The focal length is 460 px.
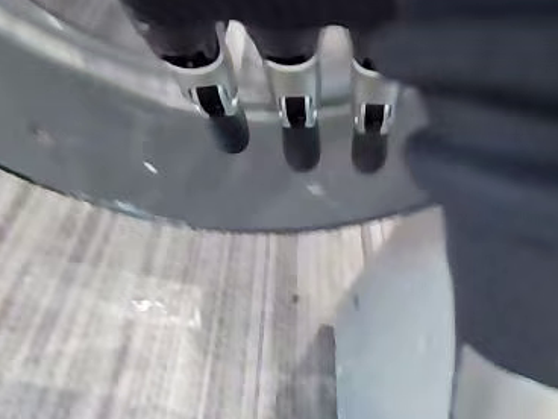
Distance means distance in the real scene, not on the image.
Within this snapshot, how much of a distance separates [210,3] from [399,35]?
0.033 m

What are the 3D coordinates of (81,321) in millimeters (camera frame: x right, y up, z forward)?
(-171, -98, 410)

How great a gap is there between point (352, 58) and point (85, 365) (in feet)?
1.128

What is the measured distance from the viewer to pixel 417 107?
181 mm

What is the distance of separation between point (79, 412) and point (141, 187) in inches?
8.23

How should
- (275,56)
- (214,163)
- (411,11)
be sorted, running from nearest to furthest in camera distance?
(411,11), (275,56), (214,163)

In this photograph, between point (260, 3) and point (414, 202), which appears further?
point (414, 202)

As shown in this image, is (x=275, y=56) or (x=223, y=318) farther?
(x=223, y=318)

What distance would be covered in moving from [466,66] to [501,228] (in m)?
0.024

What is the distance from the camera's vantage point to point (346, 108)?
0.222 metres

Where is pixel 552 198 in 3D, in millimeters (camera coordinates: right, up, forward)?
(37, 2, 60)

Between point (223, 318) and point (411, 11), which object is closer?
point (411, 11)

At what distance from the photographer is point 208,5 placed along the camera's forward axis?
0.268 ft

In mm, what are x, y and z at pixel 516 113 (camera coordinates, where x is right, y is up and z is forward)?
(32, 13, 60)

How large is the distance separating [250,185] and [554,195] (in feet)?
0.686

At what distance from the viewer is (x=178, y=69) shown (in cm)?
14.9

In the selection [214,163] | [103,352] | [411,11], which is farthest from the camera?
[103,352]

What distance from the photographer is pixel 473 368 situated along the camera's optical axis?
9.0cm

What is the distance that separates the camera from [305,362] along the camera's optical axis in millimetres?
451

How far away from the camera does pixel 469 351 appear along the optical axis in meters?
0.089

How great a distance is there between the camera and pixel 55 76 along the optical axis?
0.219m

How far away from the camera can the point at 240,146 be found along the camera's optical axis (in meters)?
0.218

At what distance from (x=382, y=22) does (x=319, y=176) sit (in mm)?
194
